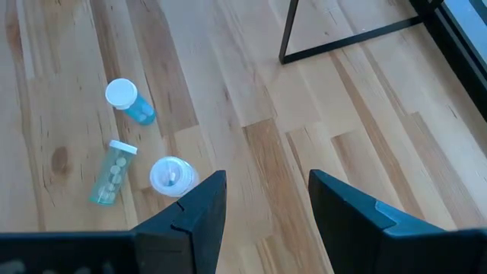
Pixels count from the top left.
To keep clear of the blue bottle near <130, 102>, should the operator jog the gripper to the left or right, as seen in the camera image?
right

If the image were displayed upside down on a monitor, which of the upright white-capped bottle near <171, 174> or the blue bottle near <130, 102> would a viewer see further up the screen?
the upright white-capped bottle

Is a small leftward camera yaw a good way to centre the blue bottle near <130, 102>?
yes

